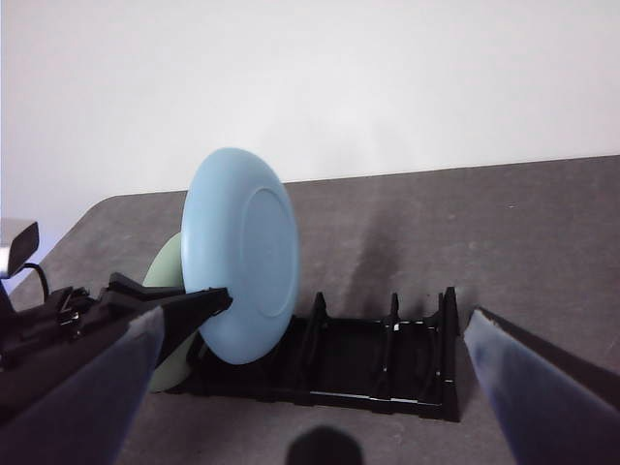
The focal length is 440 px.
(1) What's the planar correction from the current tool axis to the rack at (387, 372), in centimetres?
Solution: right: 7.6cm, then down: 24.0cm
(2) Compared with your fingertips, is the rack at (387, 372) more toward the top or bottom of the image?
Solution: bottom
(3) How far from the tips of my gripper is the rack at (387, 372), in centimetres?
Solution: 36.9cm
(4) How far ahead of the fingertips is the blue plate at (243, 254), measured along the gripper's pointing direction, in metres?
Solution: 0.239m
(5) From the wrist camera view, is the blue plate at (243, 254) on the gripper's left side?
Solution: yes
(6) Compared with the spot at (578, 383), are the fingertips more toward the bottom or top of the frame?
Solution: top
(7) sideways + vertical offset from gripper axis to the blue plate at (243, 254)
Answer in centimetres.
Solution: left: 6.5cm, then down: 8.7cm
